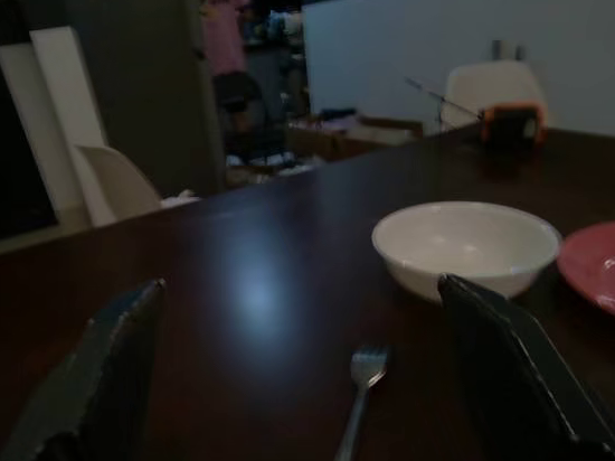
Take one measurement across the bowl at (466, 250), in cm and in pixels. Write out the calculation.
True size ≈ 13.9 cm
Edges: (380, 256), (559, 244)
Size in pixels = sqrt((559 - 380)^2 + (256 - 244)^2) = 179 px
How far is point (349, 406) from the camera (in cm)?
29.2
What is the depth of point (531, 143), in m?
0.73
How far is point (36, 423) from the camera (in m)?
0.07
